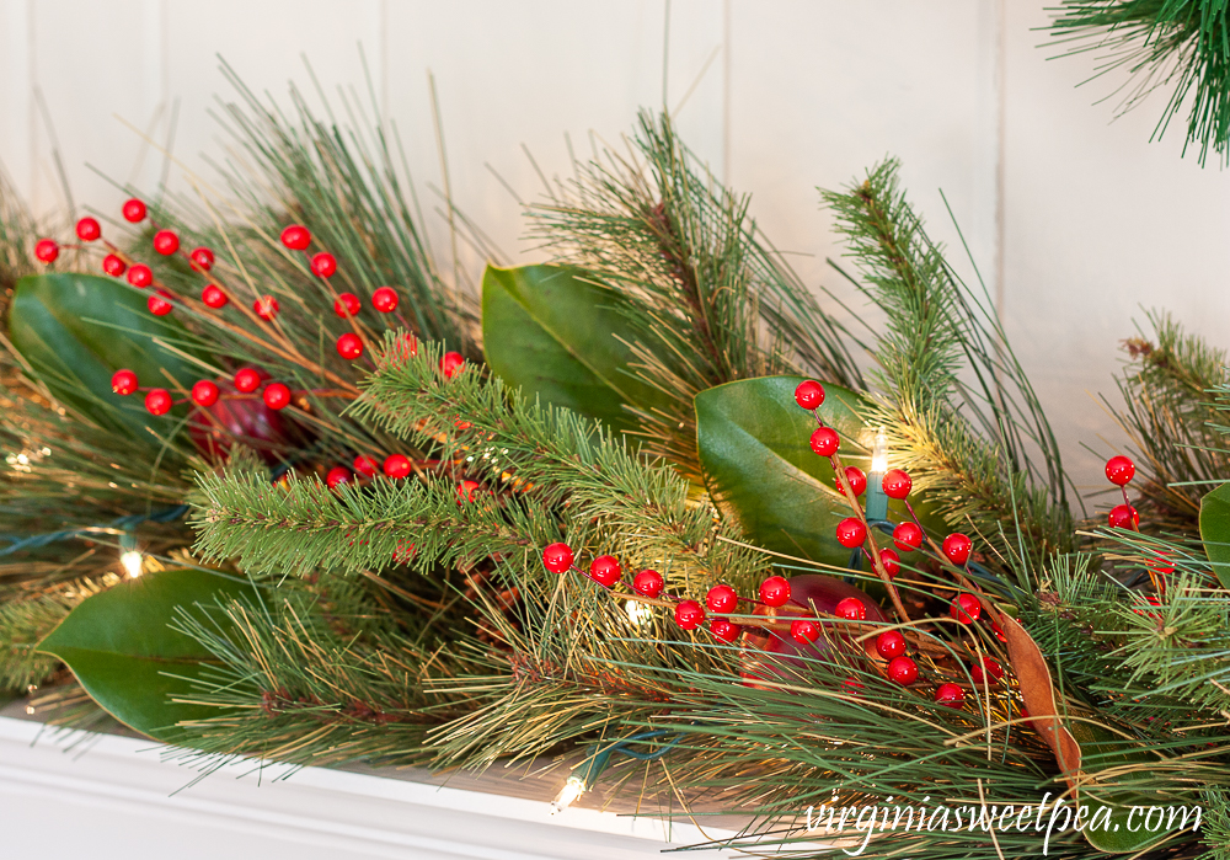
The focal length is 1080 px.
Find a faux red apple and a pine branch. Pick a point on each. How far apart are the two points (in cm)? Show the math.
Faux red apple: at (793, 647), depth ≈ 45.2 cm
Pine branch: at (554, 464), depth ≈ 47.6 cm
Difference in the image plane ≈ 12.7 cm
Depth difference = 47.6 − 45.2 = 2.4 cm
Total distance = √(difference in the image plane² + depth difference²) = √(12.7² + 2.4²) = 12.9 cm
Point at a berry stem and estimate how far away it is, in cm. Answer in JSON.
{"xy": [868, 530], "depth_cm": 45.6}
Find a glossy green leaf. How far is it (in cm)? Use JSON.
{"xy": [782, 463], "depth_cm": 50.7}
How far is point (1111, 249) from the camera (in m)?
0.586
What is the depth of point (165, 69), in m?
0.771
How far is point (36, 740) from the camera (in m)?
0.579
